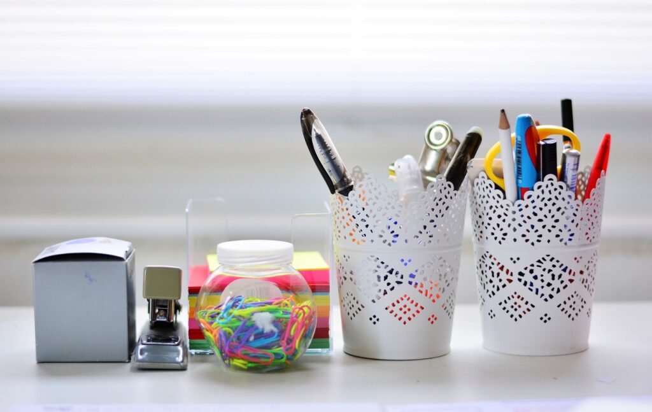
Q: Tell me how far into the scene the glass jar at (x=256, y=307) sits, measured from the camera. I need it in mm. A rough figure will do.
A: 717
Q: Could you work out the distance between the desk organizer at (x=397, y=268) and the surface at (x=269, y=103)? I need it in mm. A rough figure will do.
A: 278
Q: Give me the depth of the desk organizer at (x=397, y=268). I need it in mm. A rough figure will do.
A: 748
Q: What is the depth value of the silver metallic box at (x=85, y=301)? I need it in mm. A rough figure will do.
A: 738
Q: Between the glass jar at (x=256, y=307) and the silver metallic box at (x=85, y=301), what's the distance? I need it in mm. A rough figure will do.
A: 118
